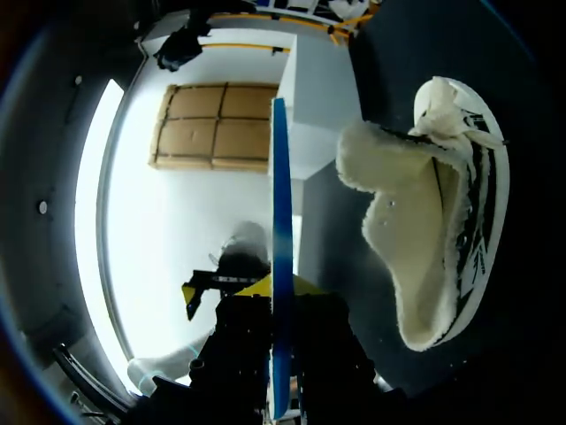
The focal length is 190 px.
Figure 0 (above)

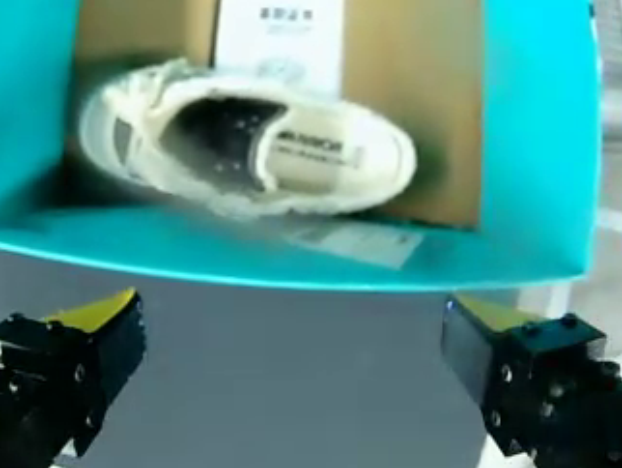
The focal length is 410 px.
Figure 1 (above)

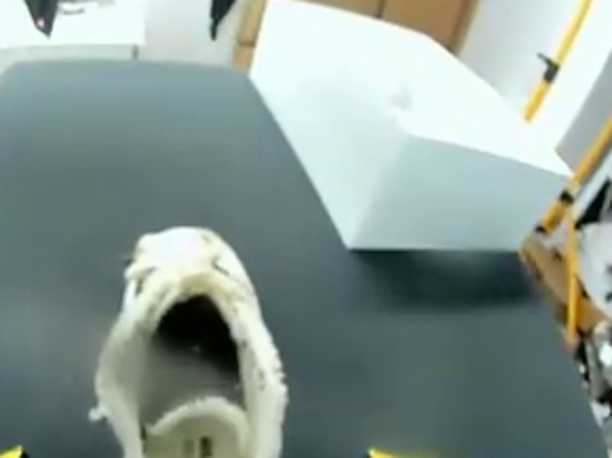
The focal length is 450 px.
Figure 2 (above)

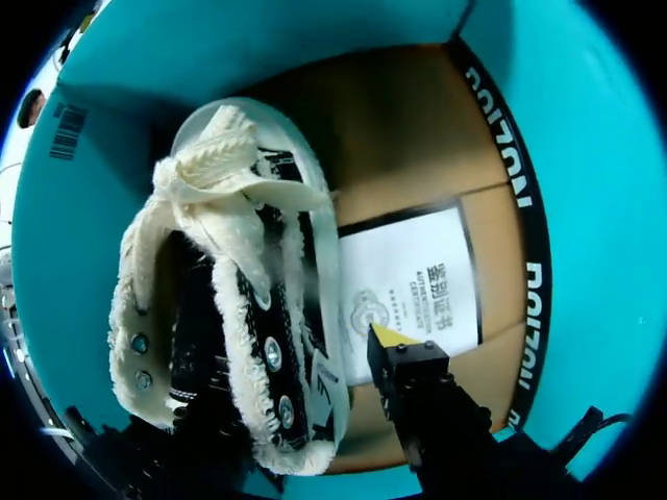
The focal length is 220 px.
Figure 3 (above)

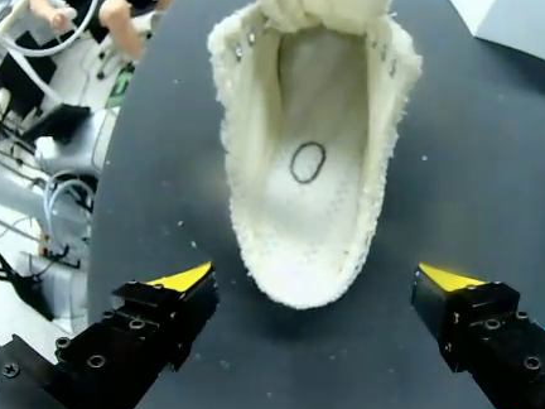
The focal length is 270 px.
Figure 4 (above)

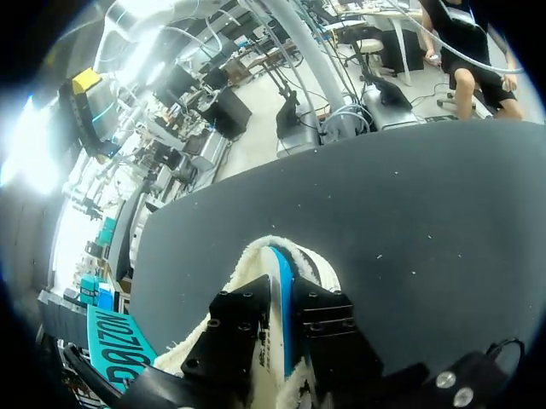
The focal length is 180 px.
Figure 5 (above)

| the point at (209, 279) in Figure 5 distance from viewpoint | 20.8 cm |
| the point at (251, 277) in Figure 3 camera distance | 6.4 cm |
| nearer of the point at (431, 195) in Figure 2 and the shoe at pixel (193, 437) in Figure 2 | the shoe at pixel (193, 437) in Figure 2 |
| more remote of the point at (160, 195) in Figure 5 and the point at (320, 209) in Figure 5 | the point at (160, 195) in Figure 5 |
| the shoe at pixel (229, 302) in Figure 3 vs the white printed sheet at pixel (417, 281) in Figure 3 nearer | the shoe |
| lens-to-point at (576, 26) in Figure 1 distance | 19.7 cm |
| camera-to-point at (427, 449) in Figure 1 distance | 41.3 cm |
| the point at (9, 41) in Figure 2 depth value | 90.6 cm |
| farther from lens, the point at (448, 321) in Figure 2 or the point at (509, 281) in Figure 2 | the point at (509, 281) in Figure 2 |
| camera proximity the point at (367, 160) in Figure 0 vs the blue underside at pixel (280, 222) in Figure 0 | the blue underside at pixel (280, 222) in Figure 0 |
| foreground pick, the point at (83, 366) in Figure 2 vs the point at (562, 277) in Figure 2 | the point at (83, 366) in Figure 2 |
